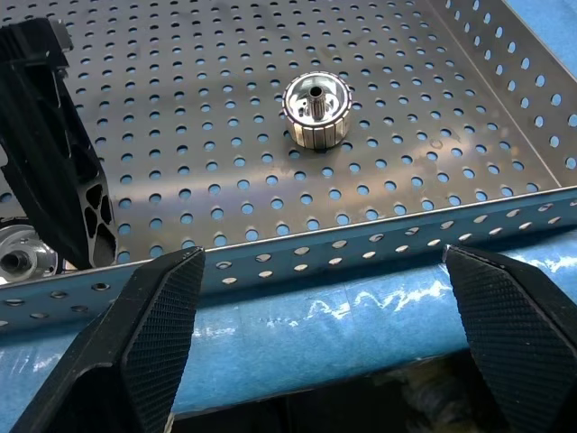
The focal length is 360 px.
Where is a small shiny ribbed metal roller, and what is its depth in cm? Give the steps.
Location: (317, 101)
Edge pixels: (316, 71), (316, 149)
Size in pixels = 149 - 71 = 78 px
Physical size ≈ 4.2 cm
Depth = focal length × physical size / size in pixels = 360 × 4.2 / 78 = 19.4 cm
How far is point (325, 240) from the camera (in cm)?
14.0
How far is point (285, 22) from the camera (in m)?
0.273
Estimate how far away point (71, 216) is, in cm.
12.4
